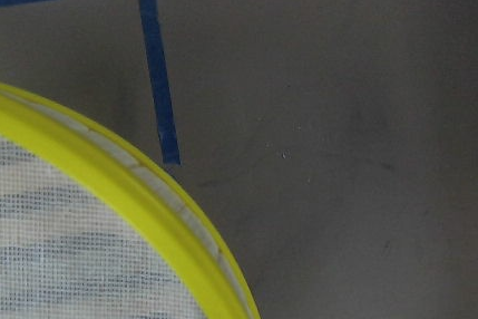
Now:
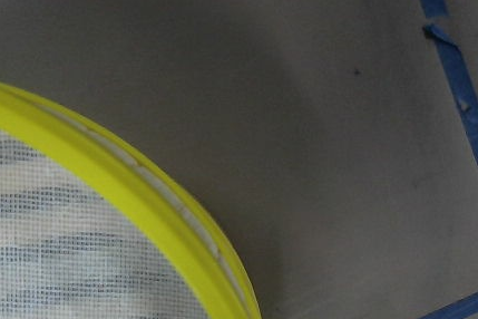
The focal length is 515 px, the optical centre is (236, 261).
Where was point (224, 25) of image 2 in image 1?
hidden
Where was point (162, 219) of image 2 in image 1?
moved
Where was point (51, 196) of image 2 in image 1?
moved
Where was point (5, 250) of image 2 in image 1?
moved
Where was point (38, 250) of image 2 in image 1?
moved
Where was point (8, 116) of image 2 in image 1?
moved
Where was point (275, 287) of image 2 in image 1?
out of view
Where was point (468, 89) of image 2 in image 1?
hidden
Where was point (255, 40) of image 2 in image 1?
hidden
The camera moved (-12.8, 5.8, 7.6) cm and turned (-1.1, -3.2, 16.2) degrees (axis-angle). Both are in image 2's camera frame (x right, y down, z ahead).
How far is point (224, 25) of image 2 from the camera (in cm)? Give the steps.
In image 1: hidden, so can't triangulate
Estimated depth ≈ 22.6 cm
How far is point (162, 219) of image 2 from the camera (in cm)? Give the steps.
In image 1: it moved, so can't triangulate
Estimated depth ≈ 11.0 cm
